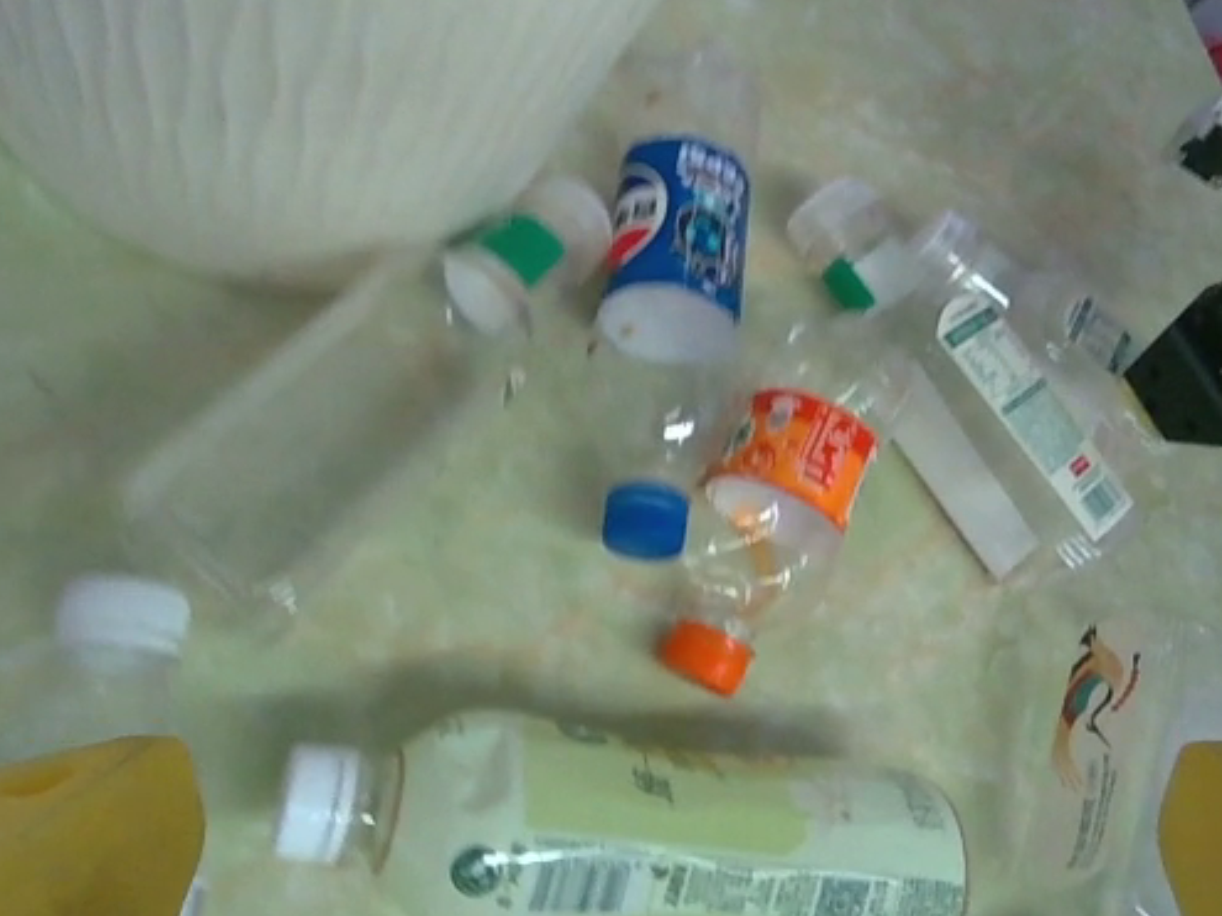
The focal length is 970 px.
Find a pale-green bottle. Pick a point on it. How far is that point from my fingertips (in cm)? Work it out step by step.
Where the fingertips would meet: pixel (677, 729), depth ≈ 9.5 cm
Pale-green bottle: pixel (692, 838), depth ≈ 28.4 cm
Forward = object depth - fingertip depth = 28.4 - 9.5 = 18.9 cm
Right of the fingertips ≈ 0.6 cm
Down from the fingertips ≈ 9.1 cm
Total distance = sqrt(forward^2 + right^2 + down^2) = sqrt(18.9^2 + 0.6^2 + 9.1^2) = 21.0 cm
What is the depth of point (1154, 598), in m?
0.502
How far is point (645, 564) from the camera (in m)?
0.379
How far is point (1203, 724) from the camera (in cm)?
39.3
